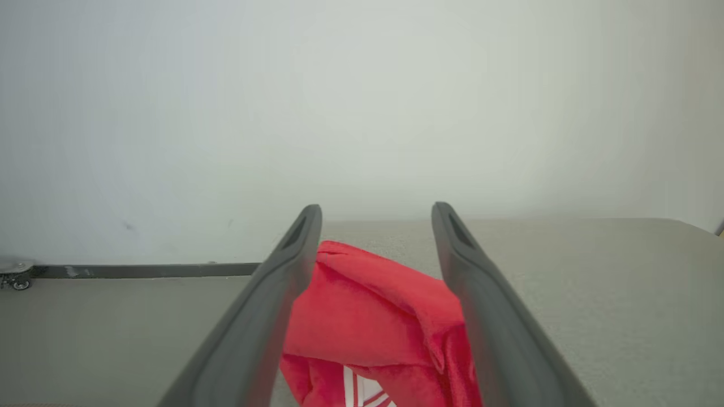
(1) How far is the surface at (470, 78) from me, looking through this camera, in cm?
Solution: It's roughly 67.8 centimetres from the lens.
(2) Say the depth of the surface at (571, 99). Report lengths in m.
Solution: 0.734 metres from the camera.
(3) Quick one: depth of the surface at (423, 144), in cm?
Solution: 76.0 centimetres, roughly.
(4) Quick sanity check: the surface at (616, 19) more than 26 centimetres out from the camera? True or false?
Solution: true
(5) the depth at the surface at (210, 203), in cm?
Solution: The camera is 77.8 centimetres from the surface at (210, 203).
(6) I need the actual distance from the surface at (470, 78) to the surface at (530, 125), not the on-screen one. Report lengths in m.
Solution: It comes to 0.232 metres.
